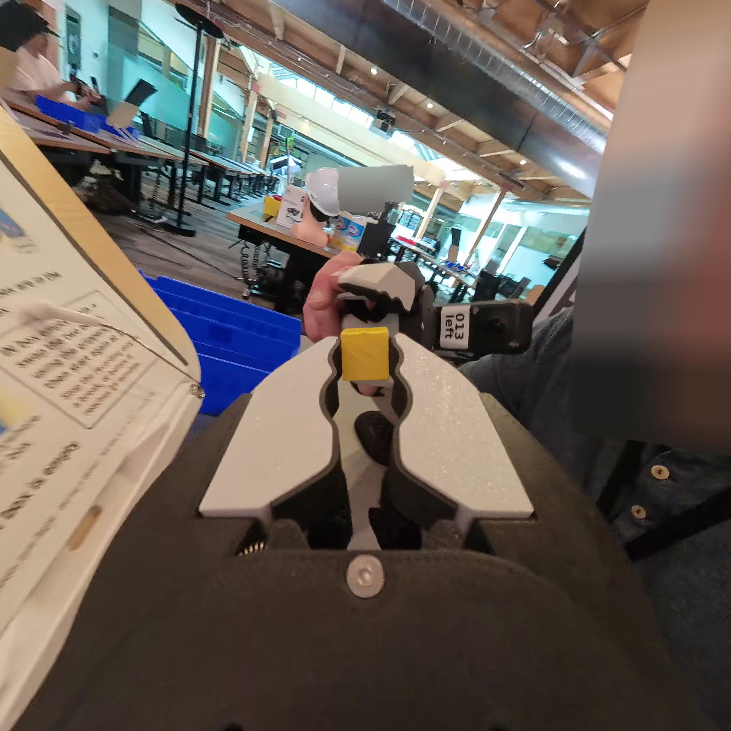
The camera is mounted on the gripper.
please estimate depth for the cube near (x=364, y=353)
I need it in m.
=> 0.129 m
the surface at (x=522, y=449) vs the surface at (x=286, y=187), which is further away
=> the surface at (x=286, y=187)
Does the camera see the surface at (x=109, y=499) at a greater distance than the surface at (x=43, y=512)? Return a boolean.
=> true
